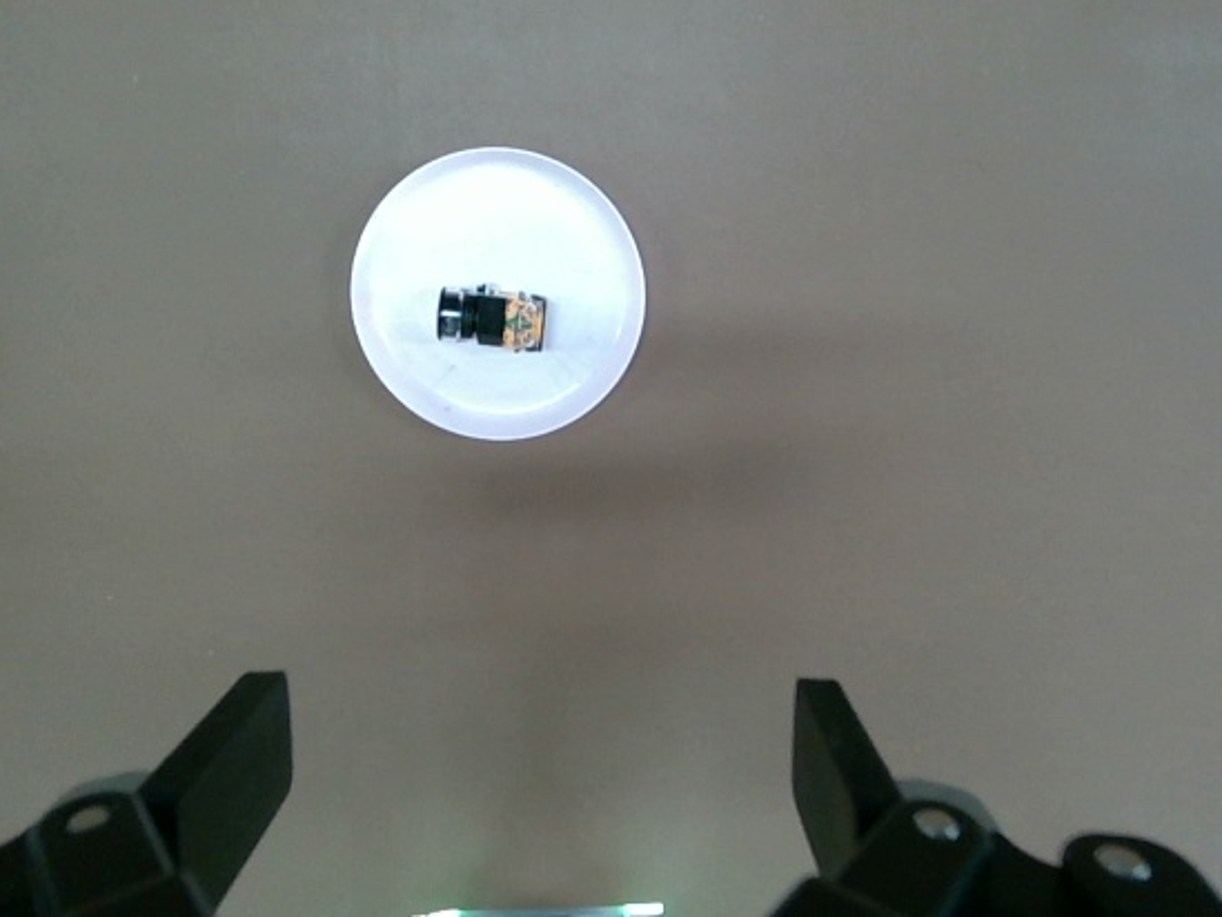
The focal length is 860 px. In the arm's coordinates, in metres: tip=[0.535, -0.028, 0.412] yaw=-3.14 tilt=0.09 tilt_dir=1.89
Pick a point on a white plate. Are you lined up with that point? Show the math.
White plate: at (504, 217)
Spot straight below the gripper: (566, 353)
Offset right in the picture: about -0.038 m
Offset up in the picture: about 0.088 m
Picture right, in the arm's axes = (cos(yaw), sin(yaw)) = (cos(-3.14), sin(-3.14)) = (-1.000, -0.002)
Picture up, in the arm's axes = (-sin(yaw), cos(yaw)) = (0.002, -1.000)
Move = offset right * picture right + offset up * picture up = -0.038 * (-1.000, -0.002) + 0.088 * (0.002, -1.000) = (0.038, -0.088) m
Goal = tip + move = (0.535, -0.028) + (0.038, -0.088) = (0.573, -0.116) m
Distance to move = sqrt(0.038^2 + (-0.088)^2) = 0.096 m
Lined up (within 0.02 m)? 0.096 >= 0.02, so no
